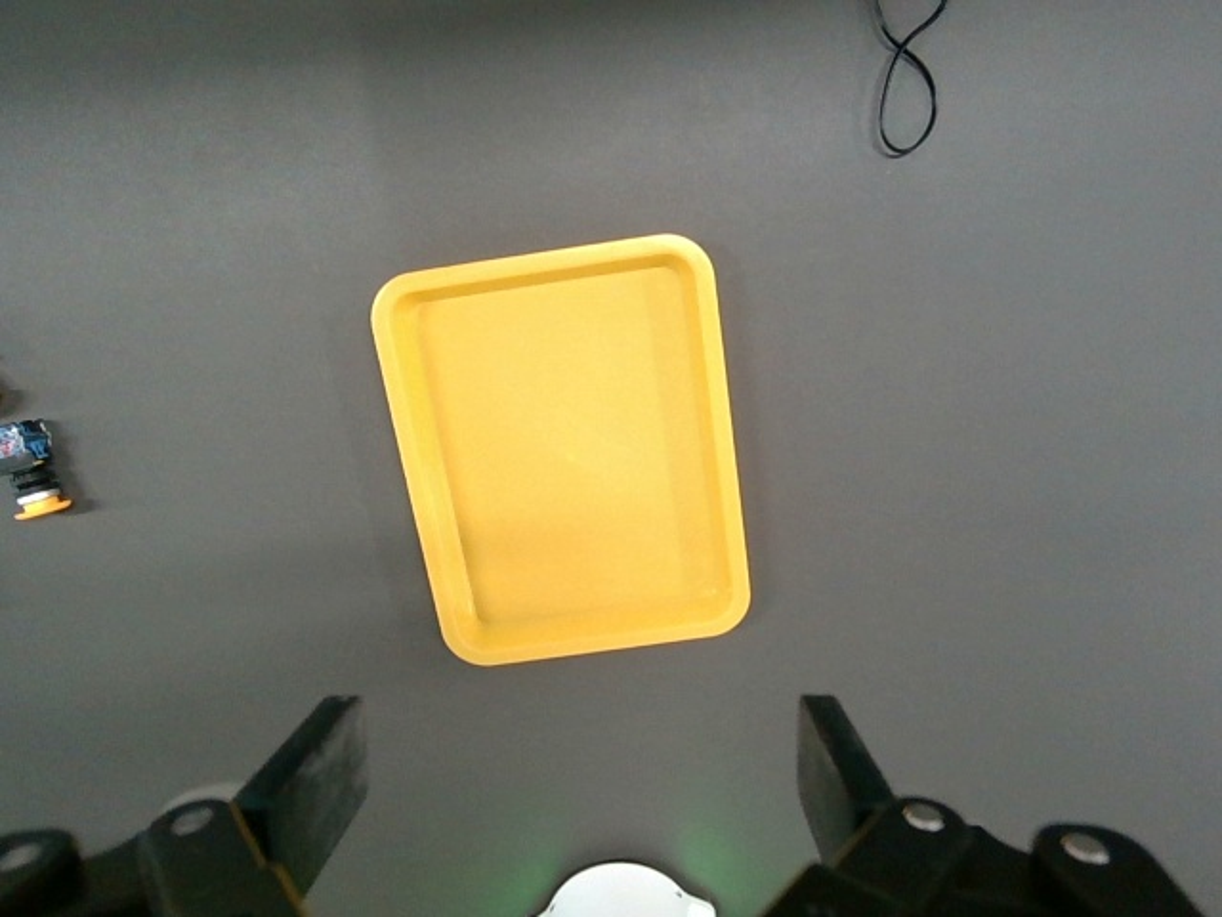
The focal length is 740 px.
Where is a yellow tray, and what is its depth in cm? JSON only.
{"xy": [558, 392], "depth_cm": 60.7}
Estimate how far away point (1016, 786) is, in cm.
69.7
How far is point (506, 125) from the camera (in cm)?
56.0
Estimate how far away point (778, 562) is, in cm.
64.4
